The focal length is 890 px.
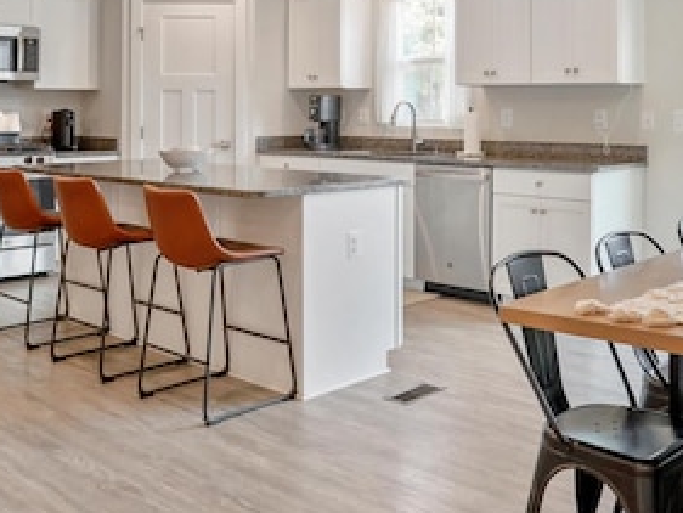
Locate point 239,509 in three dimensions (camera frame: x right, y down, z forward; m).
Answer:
(-0.31, 0.78, 2.94)

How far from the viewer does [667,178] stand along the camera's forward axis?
5308 millimetres

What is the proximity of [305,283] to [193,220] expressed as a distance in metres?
0.60

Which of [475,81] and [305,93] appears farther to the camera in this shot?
[305,93]

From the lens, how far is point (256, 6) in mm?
6829

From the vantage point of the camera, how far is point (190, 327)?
14.7 feet

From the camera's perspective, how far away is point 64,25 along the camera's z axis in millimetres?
6982

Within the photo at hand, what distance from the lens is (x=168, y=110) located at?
7.06 metres

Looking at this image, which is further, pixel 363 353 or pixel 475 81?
pixel 475 81

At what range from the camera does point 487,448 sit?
3359 mm

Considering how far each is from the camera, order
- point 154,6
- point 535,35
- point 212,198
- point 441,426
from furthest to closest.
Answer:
1. point 154,6
2. point 535,35
3. point 212,198
4. point 441,426

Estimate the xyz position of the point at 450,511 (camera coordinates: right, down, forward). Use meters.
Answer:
(0.35, 0.78, 2.88)

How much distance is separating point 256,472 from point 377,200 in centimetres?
143

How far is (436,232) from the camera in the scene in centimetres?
590

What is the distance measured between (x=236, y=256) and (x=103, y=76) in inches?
163

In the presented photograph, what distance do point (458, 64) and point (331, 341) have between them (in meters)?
2.67

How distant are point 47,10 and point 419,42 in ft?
9.52

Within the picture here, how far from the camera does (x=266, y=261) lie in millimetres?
4023

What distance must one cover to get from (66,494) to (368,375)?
1.54 m

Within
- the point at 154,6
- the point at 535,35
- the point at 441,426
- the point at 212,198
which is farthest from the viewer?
the point at 154,6

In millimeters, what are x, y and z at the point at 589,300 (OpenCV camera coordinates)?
(619, 105, 2213)

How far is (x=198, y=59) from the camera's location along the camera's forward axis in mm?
6984
